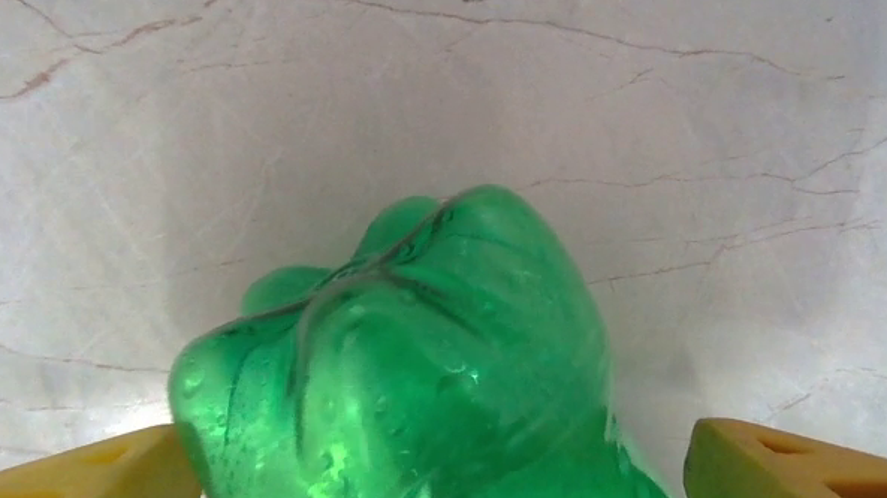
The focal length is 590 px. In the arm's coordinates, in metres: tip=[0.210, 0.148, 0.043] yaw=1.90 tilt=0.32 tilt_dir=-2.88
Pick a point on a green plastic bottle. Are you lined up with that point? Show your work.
Green plastic bottle: pixel (425, 382)
Spot straight below the gripper: (442, 455)
Error right in the image ~ -0.002 m
Error up in the image ~ 0.019 m
Image right, in the arm's axes = (cos(yaw), sin(yaw)) = (cos(1.90), sin(1.90)) = (-0.323, 0.946)
Image up, in the arm's axes = (-sin(yaw), cos(yaw)) = (-0.946, -0.323)
Move = error right * image right + error up * image up = -0.002 * (-0.323, 0.946) + 0.019 * (-0.946, -0.323) = (-0.017, -0.008) m
New position = tip + move = (0.210, 0.148) + (-0.017, -0.008) = (0.193, 0.140) m
Length of the move = sqrt((-0.017)**2 + (-0.008)**2) = 0.019 m
Lined up (within 0.02 m)? 0.019 < 0.02, so yes
